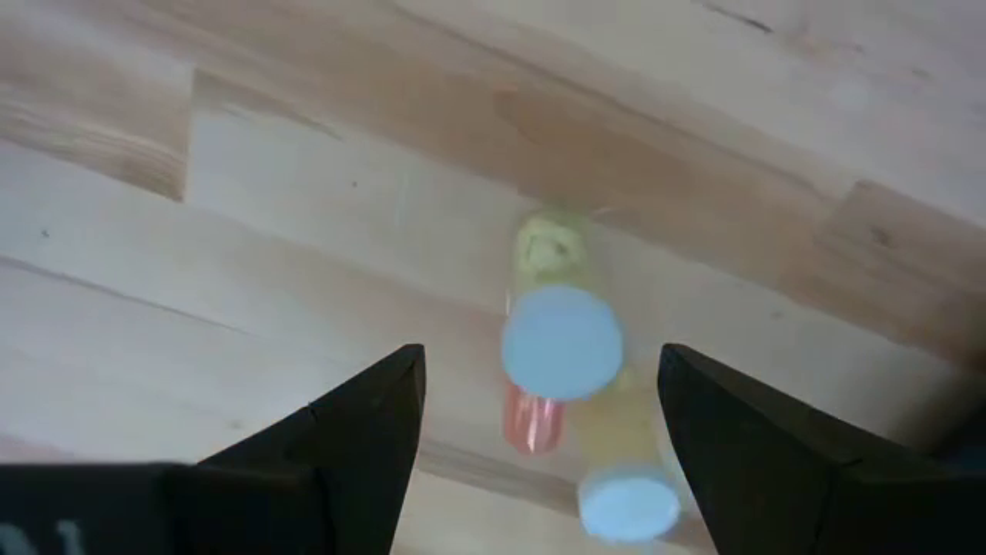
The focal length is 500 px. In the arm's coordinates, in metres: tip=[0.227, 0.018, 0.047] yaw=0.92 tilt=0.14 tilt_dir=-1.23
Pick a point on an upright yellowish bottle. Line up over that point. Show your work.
Upright yellowish bottle: pixel (563, 333)
Where the gripper would land: (545, 362)
Offset right in the picture ≈ 0.003 m
Offset up in the picture ≈ 0.007 m
Picture right, in the arm's axes = (cos(yaw), sin(yaw)) = (cos(0.92), sin(0.92)) = (0.606, 0.796)
Picture up, in the arm's axes = (-sin(yaw), cos(yaw)) = (-0.796, 0.606)
Move = offset right × picture right + offset up × picture up = 0.003 × (0.606, 0.796) + 0.007 × (-0.796, 0.606) = (-0.004, 0.007) m
New position = tip + move = (0.227, 0.018) + (-0.004, 0.007) = (0.223, 0.025) m
Distance to move = √((-0.004)² + 0.007²) = 0.008 m
Lined up to begin with (within 0.02 m)? 0.008 < 0.02, so yes
